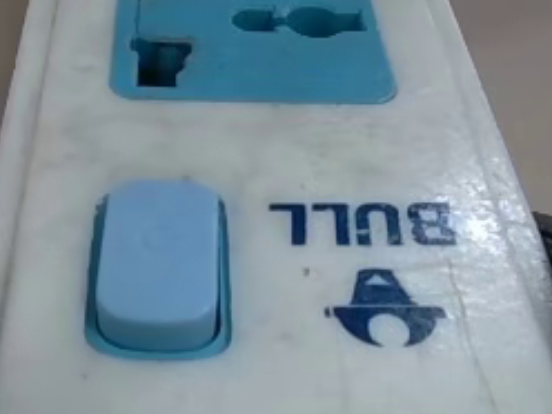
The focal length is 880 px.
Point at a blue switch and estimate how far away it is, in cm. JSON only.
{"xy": [161, 241], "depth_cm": 8.0}
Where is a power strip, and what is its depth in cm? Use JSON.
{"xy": [270, 366], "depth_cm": 7.5}
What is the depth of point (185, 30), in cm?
10.8
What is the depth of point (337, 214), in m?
0.09
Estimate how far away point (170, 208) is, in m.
0.08
